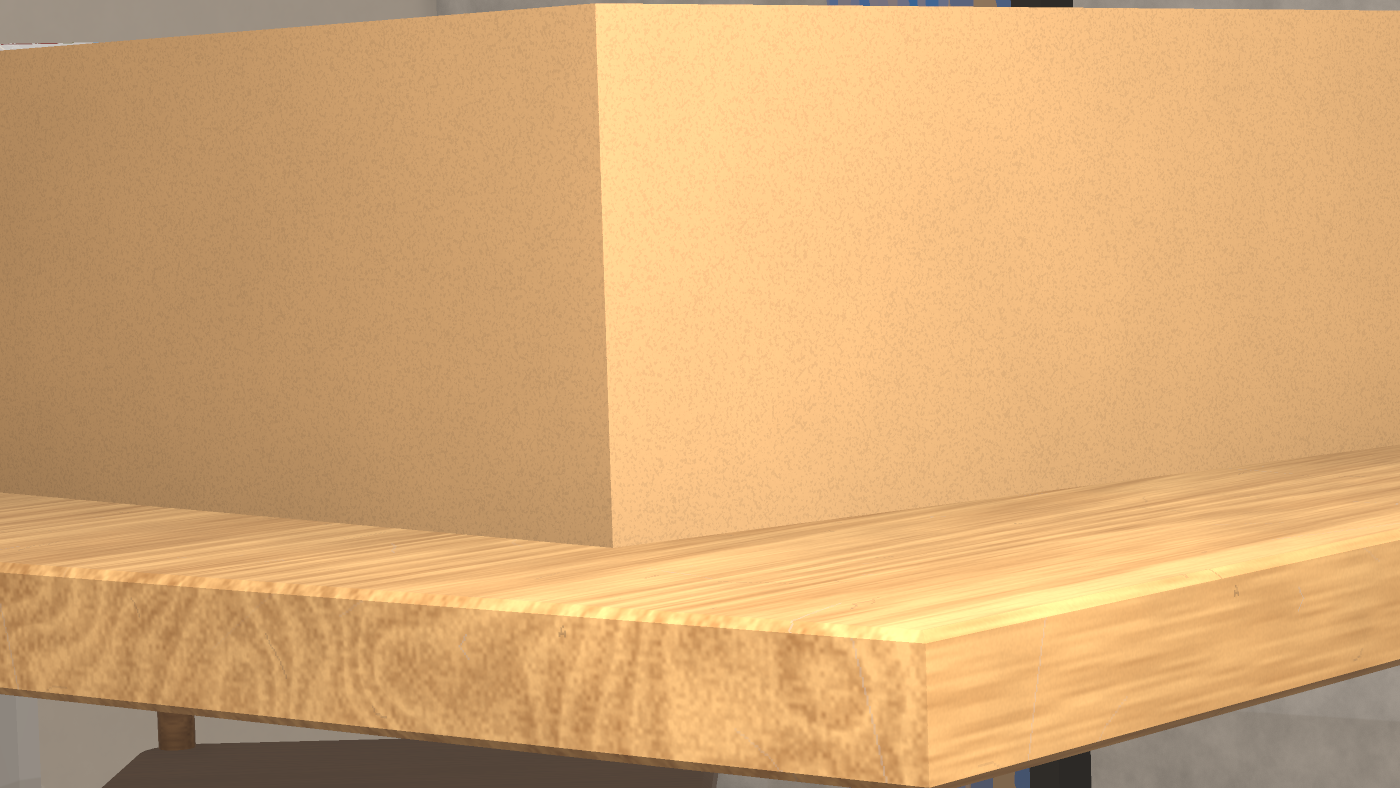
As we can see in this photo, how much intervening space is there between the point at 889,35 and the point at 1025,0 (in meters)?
3.246

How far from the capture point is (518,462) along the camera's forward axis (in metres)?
0.804

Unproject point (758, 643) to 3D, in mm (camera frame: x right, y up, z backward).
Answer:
(11, -46, -654)

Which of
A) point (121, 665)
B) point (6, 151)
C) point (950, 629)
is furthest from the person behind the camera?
point (6, 151)

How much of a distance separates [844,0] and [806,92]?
1920 mm

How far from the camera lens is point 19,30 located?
484.3 cm

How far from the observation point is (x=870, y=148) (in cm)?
83.4

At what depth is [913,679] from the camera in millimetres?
632

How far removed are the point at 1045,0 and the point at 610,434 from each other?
331.9 cm

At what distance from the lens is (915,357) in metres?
0.847

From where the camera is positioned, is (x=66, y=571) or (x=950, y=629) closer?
(x=950, y=629)

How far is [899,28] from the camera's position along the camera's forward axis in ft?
2.755

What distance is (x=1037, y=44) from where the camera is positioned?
0.873 metres

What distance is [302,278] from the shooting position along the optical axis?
33.82 inches

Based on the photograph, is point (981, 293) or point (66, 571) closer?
point (66, 571)

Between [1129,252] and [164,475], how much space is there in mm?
254

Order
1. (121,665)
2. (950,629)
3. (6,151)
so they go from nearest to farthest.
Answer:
(950,629) < (121,665) < (6,151)

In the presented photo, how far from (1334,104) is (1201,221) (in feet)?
0.213

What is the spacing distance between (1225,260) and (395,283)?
0.230 meters

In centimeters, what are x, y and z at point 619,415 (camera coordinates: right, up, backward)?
(-1.8, -0.5, -78.2)

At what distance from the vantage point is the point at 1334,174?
37.69 inches

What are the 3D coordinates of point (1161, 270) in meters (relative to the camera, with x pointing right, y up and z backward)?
(0.119, 0.032, -0.909)
